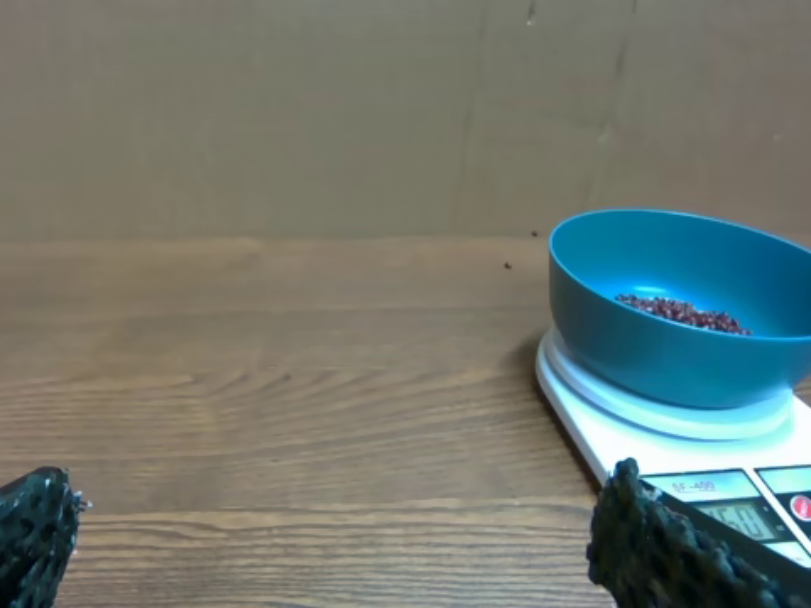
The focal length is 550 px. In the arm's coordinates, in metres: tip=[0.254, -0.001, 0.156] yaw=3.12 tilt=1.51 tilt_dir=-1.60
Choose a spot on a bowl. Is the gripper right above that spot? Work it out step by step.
Bowl: at (710, 262)
Spot straight below the gripper: below the image
Offset right in the image ≈ 0.267 m
Offset up in the image ≈ 0.288 m
Image right, in the arm's axes = (cos(yaw), sin(yaw)) = (cos(3.12), sin(3.12)) = (-1.000, 0.022)
Image up, in the arm's axes = (-sin(yaw), cos(yaw)) = (-0.022, -1.000)
Move = offset right × image right + offset up × image up = 0.267 × (-1.000, 0.022) + 0.288 × (-0.022, -1.000) = (-0.273, -0.282) m
Goal = tip + move = (0.254, -0.001) + (-0.273, -0.282) = (-0.019, -0.283) m
Length of the move = √((-0.273)² + (-0.282)²) = 0.392 m
Lined up (within 0.02 m)? 0.392 ≥ 0.02, so no
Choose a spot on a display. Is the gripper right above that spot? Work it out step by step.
Display: at (744, 512)
Spot straight below the gripper: below the image
Offset right in the image ≈ 0.208 m
Offset up in the image ≈ 0.122 m
Image right, in the arm's axes = (cos(yaw), sin(yaw)) = (cos(3.12), sin(3.12)) = (-1.000, 0.022)
Image up, in the arm's axes = (-sin(yaw), cos(yaw)) = (-0.022, -1.000)
Move = offset right × image right + offset up × image up = 0.208 × (-1.000, 0.022) + 0.122 × (-0.022, -1.000) = (-0.211, -0.117) m
Goal = tip + move = (0.254, -0.001) + (-0.211, -0.117) = (0.043, -0.118) m
Length of the move = √((-0.211)² + (-0.117)²) = 0.241 m
Lined up (within 0.02 m)? 0.241 ≥ 0.02, so no
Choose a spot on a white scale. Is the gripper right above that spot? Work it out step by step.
White scale: at (756, 461)
Spot straight below the gripper: below the image
Offset right in the image ≈ 0.232 m
Offset up in the image ≈ 0.150 m
Image right, in the arm's axes = (cos(yaw), sin(yaw)) = (cos(3.12), sin(3.12)) = (-1.000, 0.022)
Image up, in the arm's axes = (-sin(yaw), cos(yaw)) = (-0.022, -1.000)
Move = offset right × image right + offset up × image up = 0.232 × (-1.000, 0.022) + 0.150 × (-0.022, -1.000) = (-0.235, -0.145) m
Goal = tip + move = (0.254, -0.001) + (-0.235, -0.145) = (0.019, -0.146) m
Length of the move = √((-0.235)² + (-0.145)²) = 0.276 m
Lined up (within 0.02 m)? 0.276 ≥ 0.02, so no
